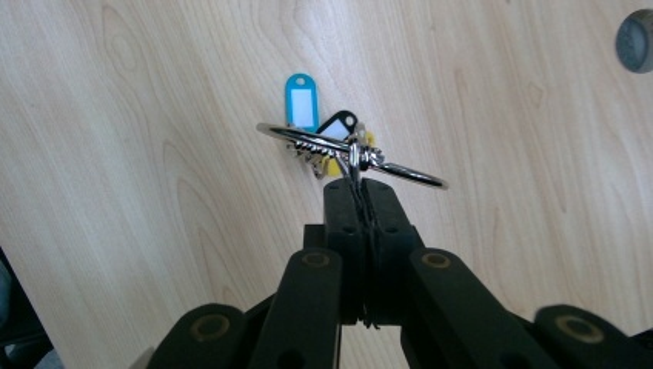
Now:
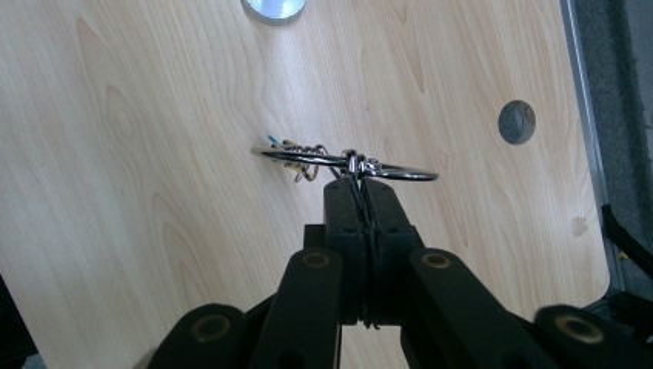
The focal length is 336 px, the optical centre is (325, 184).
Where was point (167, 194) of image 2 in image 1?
[180, 142]
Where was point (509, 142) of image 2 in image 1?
[629, 68]
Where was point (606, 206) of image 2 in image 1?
out of view
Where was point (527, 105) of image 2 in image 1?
out of view
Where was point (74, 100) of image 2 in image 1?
[64, 24]
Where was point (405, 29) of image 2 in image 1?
out of view
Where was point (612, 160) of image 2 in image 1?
out of view
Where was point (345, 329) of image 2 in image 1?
hidden
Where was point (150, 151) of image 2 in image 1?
[157, 87]
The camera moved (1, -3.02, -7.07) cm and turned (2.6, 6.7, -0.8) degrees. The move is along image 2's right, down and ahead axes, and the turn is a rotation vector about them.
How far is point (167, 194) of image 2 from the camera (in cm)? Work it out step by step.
In image 1: (180, 142)
Lens distortion: small
Without the rotation = (180, 142) rotated by (-2.6, -6.7, 0.8) degrees = (132, 153)
Parallax in y = 153 - 194 = -41 px
Pixels from centre = 153 - 184 = -31 px
Depth = (focal length * move down - pixels from centre * move ahead) / parallax = (336 * (-3.02) - (-31) * (-7.07)) / (-41) = (-1014.72 - 219.17) / (-41) = -1233.89 / (-41) = 30.1 cm
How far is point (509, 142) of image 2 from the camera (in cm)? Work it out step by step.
In image 1: (629, 68)
Lens distortion: small
Without the rotation = (629, 68) rotated by (-2.6, -6.7, 0.8) degrees = (562, 98)
Parallax in x = 562 - 509 = 53 px
Pixels from centre = 562 - 325 = 237 px
Depth = (focal length * move right - pixels from centre * move ahead) / parallax = (336 * 1 - 237 * (-7.07)) / 53 = (336 - (-1675.59)) / 53 = 2011.59 / 53 = 38.0 cm
